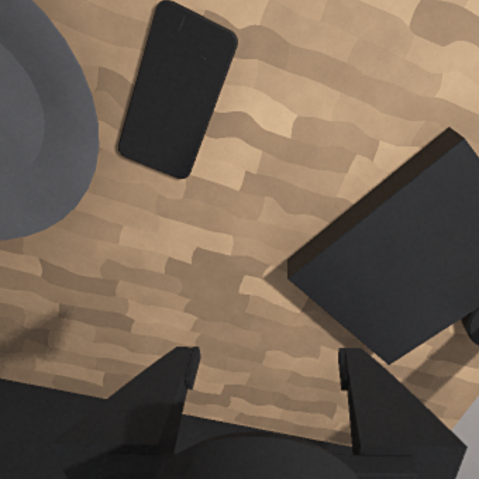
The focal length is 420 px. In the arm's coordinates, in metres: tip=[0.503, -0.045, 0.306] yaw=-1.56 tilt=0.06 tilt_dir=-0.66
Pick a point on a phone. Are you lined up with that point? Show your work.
Phone: pixel (176, 89)
Going straight down, the gripper lands at: (275, 143)
Offset right in the image ~ -0.084 m
Offset up in the image ~ 0.050 m
Image right, in the arm's axes = (cos(yaw), sin(yaw)) = (cos(-1.56), sin(-1.56)) = (0.011, -1.000)
Image up, in the arm's axes = (-sin(yaw), cos(yaw)) = (1.000, 0.011)
Move = offset right * image right + offset up * image up = -0.084 * (0.011, -1.000) + 0.050 * (1.000, 0.011) = (0.049, 0.085) m
Goal = tip + move = (0.503, -0.045) + (0.049, 0.085) = (0.552, 0.040) m
Distance to move = sqrt(0.049**2 + 0.085**2) = 0.098 m
Lined up (within 0.02 m)? 0.098 >= 0.02, so no
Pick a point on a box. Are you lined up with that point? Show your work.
Box: pixel (419, 251)
Going straight down, the gripper lands at: (275, 143)
Offset right in the image ~ 0.140 m
Offset up in the image ~ -0.099 m
Image right, in the arm's axes = (cos(yaw), sin(yaw)) = (cos(-1.56), sin(-1.56)) = (0.011, -1.000)
Image up, in the arm's axes = (-sin(yaw), cos(yaw)) = (1.000, 0.011)
Move = offset right * image right + offset up * image up = 0.140 * (0.011, -1.000) + (-0.099) * (1.000, 0.011) = (-0.097, -0.141) m
Goal = tip + move = (0.503, -0.045) + (-0.097, -0.141) = (0.406, -0.186) m
Distance to move = sqrt((-0.097)**2 + (-0.141)**2) = 0.171 m
Lined up (within 0.02 m)? 0.171 >= 0.02, so no
